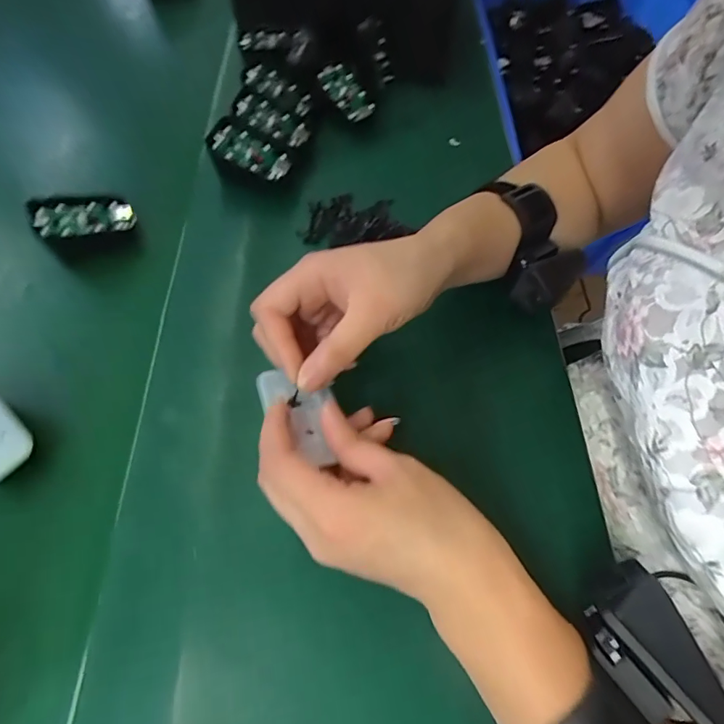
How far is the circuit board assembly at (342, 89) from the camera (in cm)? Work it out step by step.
Edge pixels: (328, 64), (363, 121)
Actual span ~ 6.6 cm
Span in the image = sqrt((363 - 328)**2 + (121 - 64)**2) = 67 px
Focal length ~ 450 px
Depth = focal length * actual span / span in the image = 450 * 6.6 / 67 = 44.3 cm
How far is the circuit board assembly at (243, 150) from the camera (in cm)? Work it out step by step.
Edge pixels: (209, 131), (283, 180)
Actual span ~ 7.7 cm
Span in the image = sqrt((283 - 209)**2 + (180 - 131)**2) = 89 px
Depth = focal length * actual span / span in the image = 450 * 7.7 / 89 = 38.9 cm
